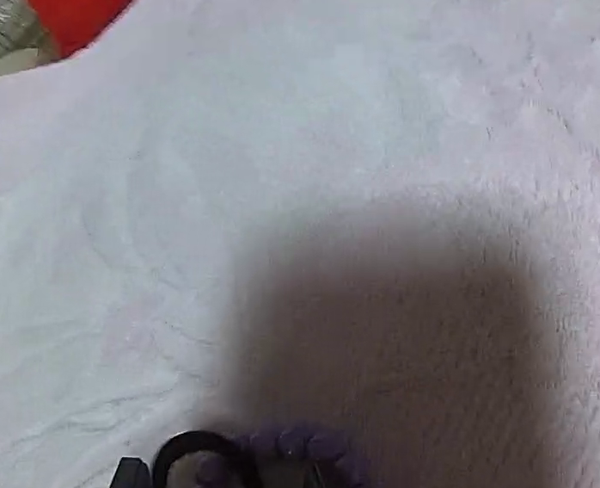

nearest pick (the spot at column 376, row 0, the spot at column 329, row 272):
the spot at column 329, row 272
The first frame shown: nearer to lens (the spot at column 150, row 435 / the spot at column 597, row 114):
the spot at column 597, row 114
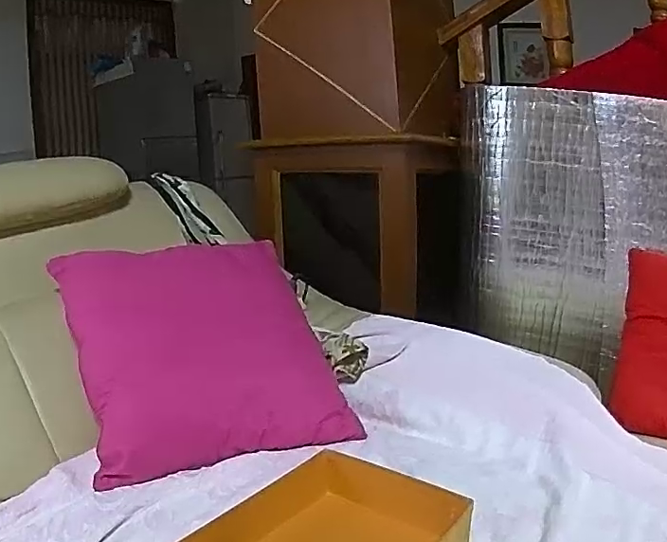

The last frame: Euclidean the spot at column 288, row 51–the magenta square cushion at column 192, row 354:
84.6 centimetres
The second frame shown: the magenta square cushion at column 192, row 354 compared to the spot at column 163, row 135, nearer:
the magenta square cushion at column 192, row 354
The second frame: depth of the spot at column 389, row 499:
61.8 centimetres
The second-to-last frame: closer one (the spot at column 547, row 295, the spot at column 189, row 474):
the spot at column 547, row 295
